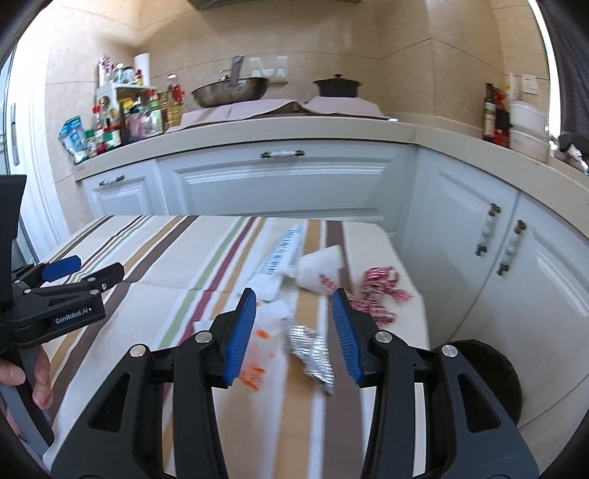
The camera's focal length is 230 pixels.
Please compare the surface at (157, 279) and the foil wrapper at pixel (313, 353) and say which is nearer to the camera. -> The foil wrapper at pixel (313, 353)
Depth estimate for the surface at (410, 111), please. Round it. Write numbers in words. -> Seventy-five centimetres
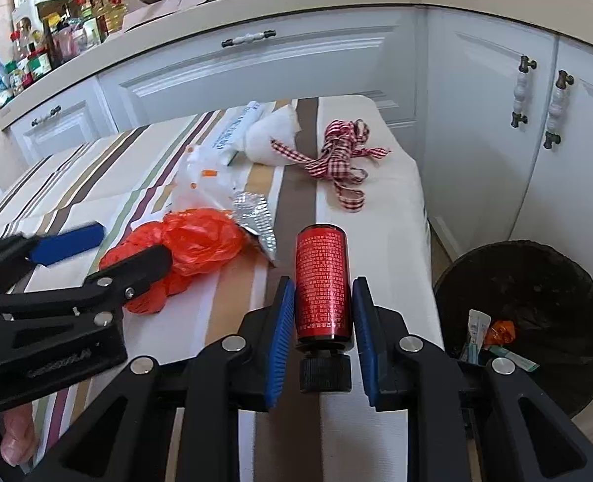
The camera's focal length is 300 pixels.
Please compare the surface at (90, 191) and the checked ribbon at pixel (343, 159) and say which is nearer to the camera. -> The checked ribbon at pixel (343, 159)
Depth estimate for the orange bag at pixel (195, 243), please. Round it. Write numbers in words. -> Seventeen centimetres
